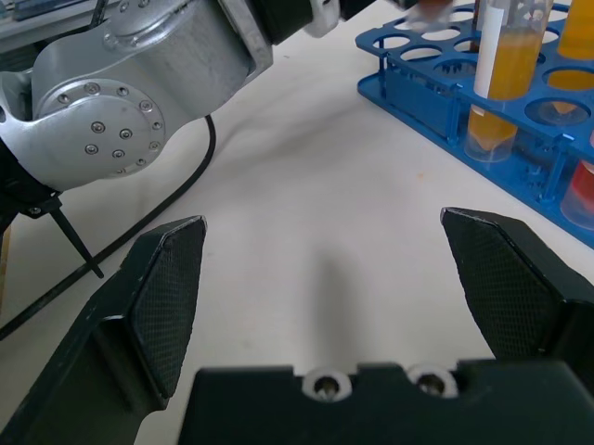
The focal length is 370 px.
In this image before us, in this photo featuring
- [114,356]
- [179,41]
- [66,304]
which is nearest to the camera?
[114,356]

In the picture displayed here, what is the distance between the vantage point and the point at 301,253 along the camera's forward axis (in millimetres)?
197

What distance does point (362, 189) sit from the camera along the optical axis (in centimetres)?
22.7

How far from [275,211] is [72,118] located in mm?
116

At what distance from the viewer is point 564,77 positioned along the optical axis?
8.39 inches

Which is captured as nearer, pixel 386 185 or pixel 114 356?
pixel 114 356

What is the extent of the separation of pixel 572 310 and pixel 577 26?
224 millimetres

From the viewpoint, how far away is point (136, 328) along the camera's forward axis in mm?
62

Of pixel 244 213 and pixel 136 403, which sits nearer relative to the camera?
pixel 136 403

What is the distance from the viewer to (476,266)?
0.286 feet

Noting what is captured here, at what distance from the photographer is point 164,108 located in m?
0.163

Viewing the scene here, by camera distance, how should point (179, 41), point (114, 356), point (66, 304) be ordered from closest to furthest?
1. point (114, 356)
2. point (179, 41)
3. point (66, 304)

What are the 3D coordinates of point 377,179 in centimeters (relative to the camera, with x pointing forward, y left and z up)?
(23.2, -5.3, 2.7)

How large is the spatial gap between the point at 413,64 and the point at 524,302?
21.8cm

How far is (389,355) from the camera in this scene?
0.150 m

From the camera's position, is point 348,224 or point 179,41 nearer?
point 179,41

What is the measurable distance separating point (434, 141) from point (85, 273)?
0.237 metres

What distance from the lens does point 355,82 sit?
1.067 feet

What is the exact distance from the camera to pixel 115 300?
63mm

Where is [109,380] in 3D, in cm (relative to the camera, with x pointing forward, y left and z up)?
(6.1, 3.1, -2.7)

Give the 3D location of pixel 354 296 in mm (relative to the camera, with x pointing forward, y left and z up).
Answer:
(173, -29, -35)

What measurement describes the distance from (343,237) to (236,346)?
80 millimetres
